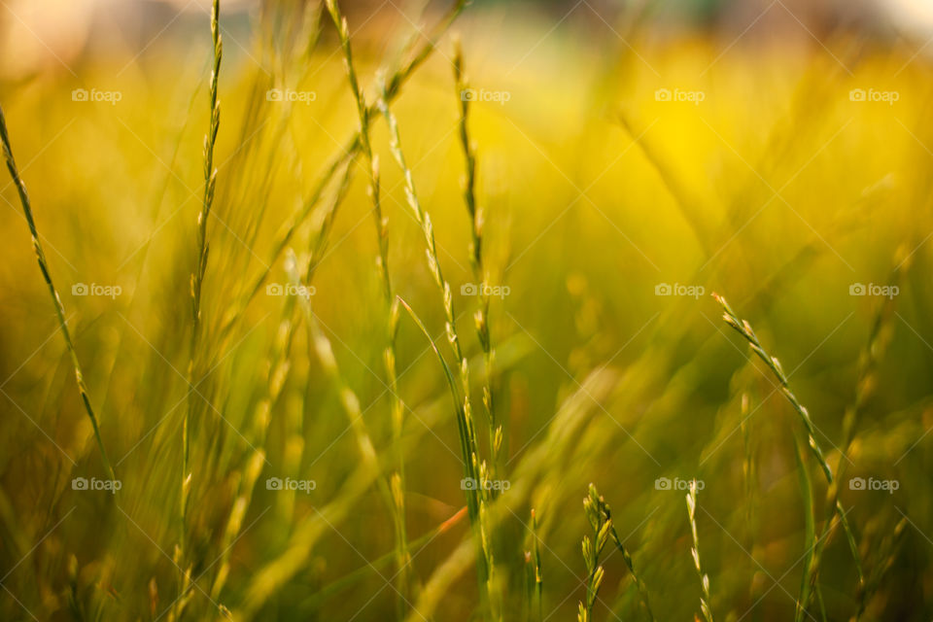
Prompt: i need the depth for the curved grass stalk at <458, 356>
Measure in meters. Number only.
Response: 0.252

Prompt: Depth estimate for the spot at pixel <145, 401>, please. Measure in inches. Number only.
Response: 12.9

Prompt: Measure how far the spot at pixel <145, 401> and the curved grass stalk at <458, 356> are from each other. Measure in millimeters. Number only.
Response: 166

